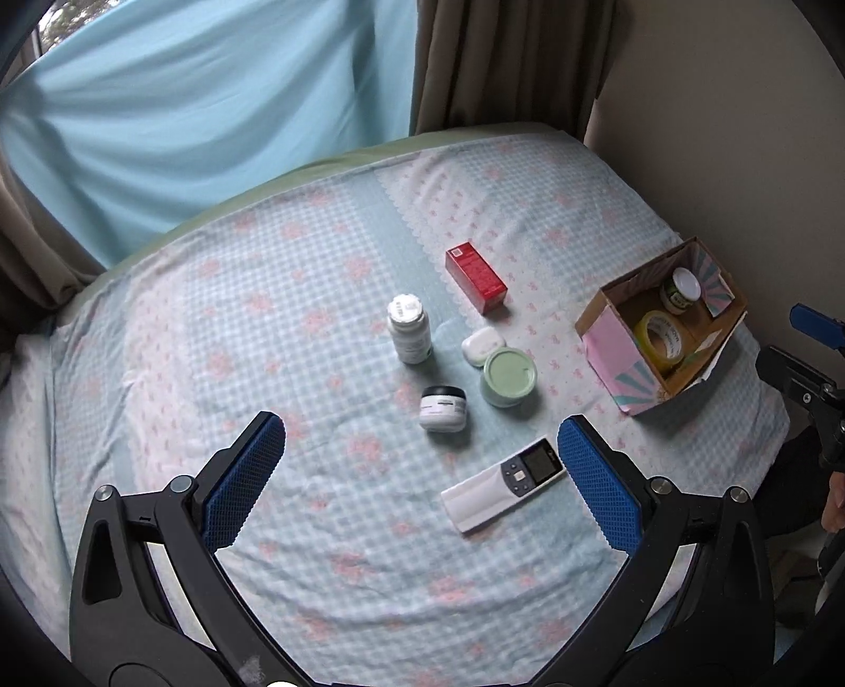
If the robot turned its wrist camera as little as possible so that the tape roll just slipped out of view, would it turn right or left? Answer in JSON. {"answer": "left"}
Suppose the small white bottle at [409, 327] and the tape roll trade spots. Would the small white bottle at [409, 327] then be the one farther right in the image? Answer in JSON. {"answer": "yes"}
